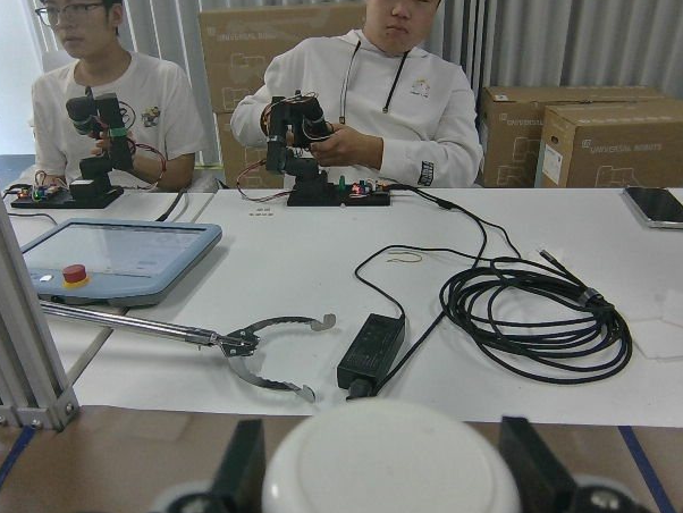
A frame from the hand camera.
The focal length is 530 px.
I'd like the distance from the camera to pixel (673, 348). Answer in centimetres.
61.0
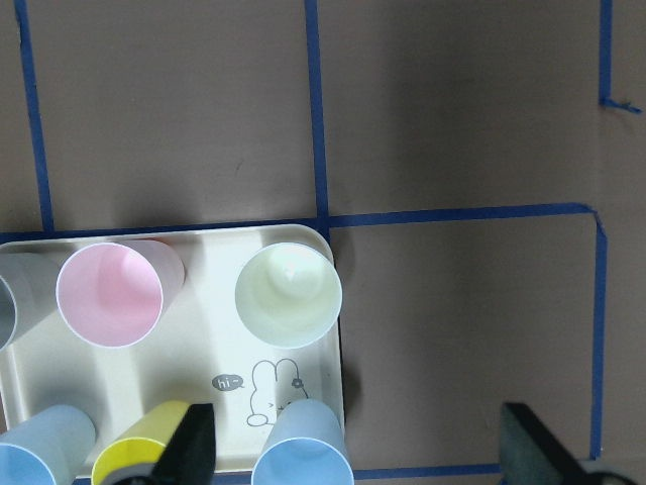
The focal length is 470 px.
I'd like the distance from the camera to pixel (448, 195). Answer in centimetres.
40.2
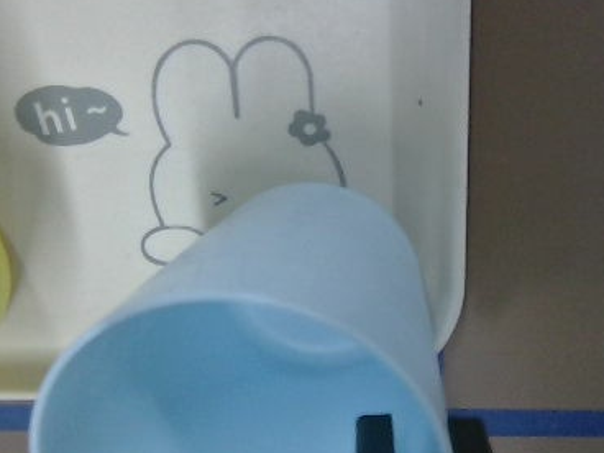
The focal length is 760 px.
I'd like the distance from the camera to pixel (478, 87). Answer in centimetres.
19.1
